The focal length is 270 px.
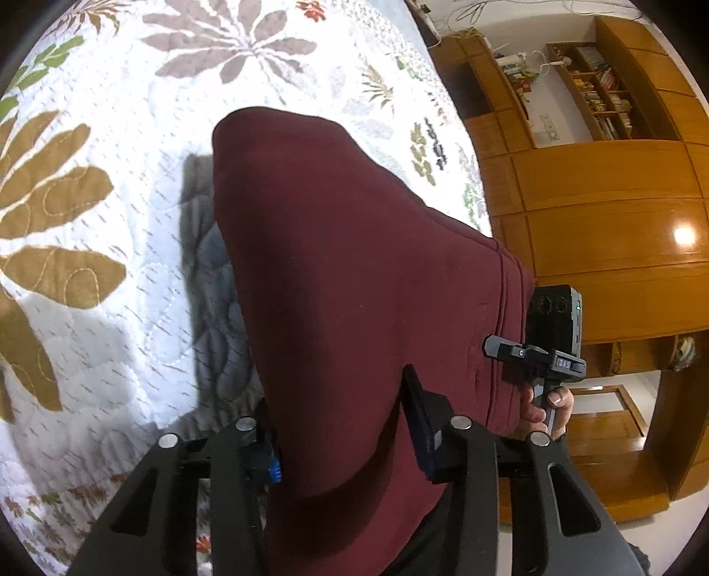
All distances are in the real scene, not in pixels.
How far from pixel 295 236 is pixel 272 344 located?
0.120ft

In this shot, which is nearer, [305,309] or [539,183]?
[305,309]

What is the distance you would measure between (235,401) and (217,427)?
17 mm

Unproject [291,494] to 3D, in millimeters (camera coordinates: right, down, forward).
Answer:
(-23, 71, 81)

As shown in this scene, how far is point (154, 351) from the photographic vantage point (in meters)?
0.092

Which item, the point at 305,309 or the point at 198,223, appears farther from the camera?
the point at 198,223

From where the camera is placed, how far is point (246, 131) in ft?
0.288

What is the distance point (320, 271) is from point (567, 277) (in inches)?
61.17

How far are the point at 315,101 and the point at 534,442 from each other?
0.861ft

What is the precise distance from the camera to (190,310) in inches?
4.12

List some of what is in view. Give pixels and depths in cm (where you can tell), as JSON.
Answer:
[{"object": "quilted bed", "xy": [111, 310]}, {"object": "maroon pants", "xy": [355, 288], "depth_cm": 10.3}]

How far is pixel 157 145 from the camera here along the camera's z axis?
0.296 ft

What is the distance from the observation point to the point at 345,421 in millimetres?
88

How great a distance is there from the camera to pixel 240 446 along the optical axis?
6.8cm

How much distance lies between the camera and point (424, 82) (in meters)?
0.412

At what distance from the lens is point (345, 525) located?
8.3 centimetres

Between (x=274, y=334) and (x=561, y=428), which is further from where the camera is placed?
(x=561, y=428)

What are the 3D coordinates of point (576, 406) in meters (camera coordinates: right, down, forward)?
(2.919, 1.359, 2.464)
